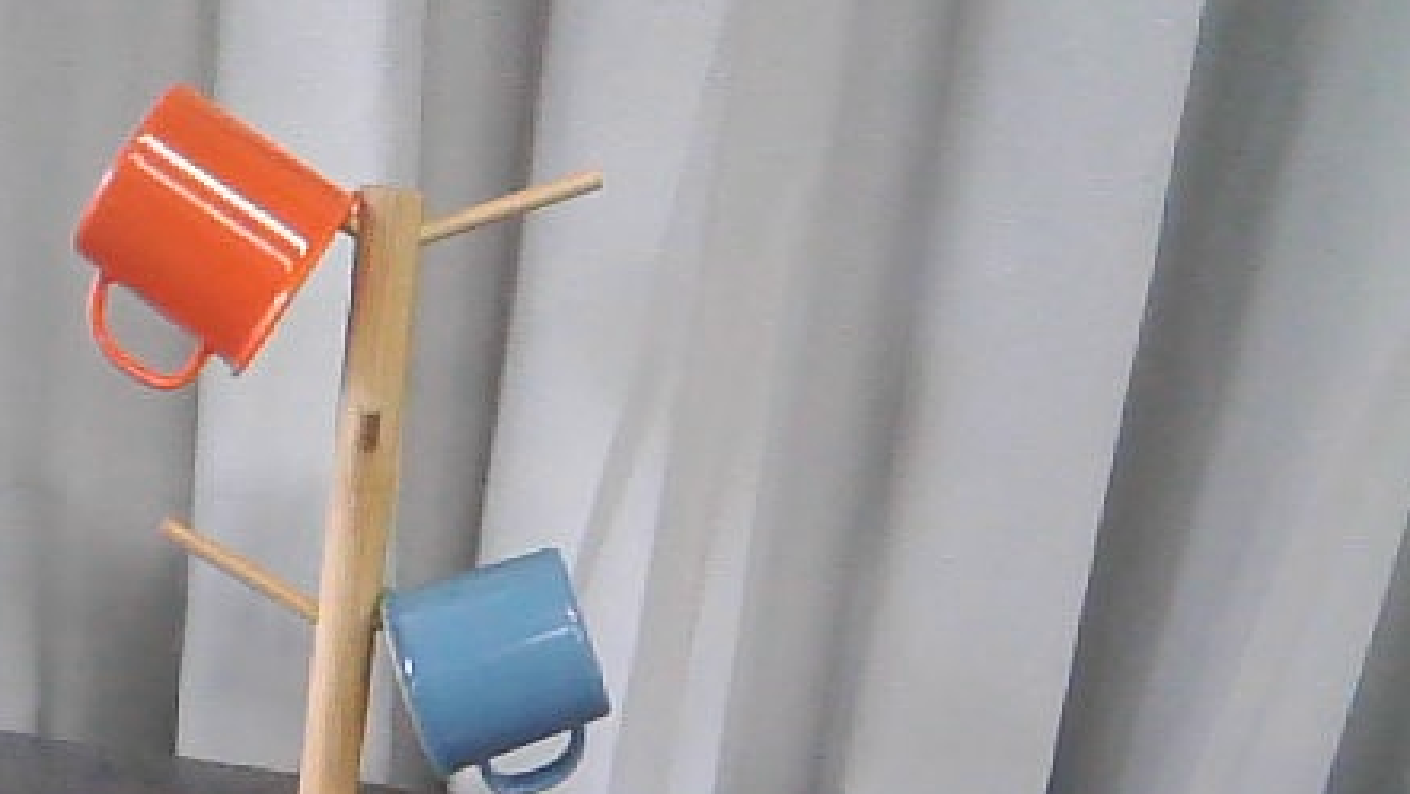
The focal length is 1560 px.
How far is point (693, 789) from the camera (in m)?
0.735
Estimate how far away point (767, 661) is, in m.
0.722
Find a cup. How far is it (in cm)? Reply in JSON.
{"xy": [208, 218], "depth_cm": 50.1}
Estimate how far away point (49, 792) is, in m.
0.686
